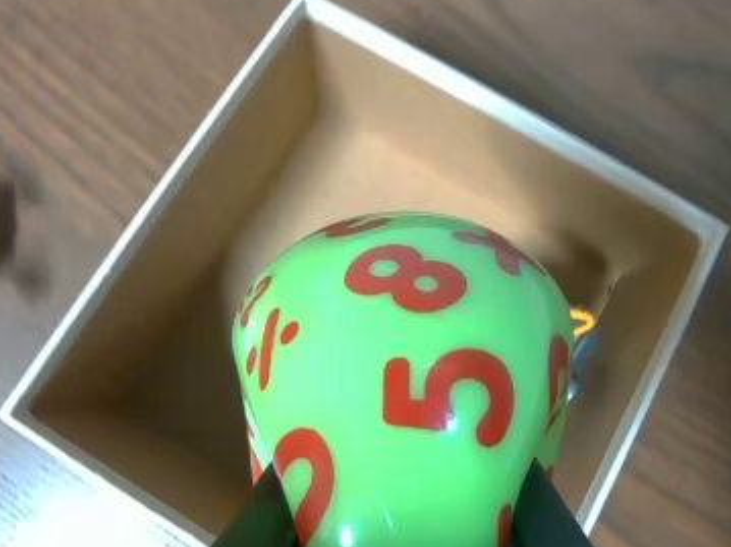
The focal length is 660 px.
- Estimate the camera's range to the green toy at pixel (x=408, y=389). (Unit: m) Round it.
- 0.07 meters.
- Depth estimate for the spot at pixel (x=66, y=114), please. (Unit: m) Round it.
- 0.35 meters.
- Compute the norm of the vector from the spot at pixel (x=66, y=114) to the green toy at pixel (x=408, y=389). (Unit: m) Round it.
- 0.33 meters.
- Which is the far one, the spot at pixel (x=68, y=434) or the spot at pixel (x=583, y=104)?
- The spot at pixel (x=583, y=104).
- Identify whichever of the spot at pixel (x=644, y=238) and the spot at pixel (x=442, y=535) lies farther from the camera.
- The spot at pixel (x=644, y=238).
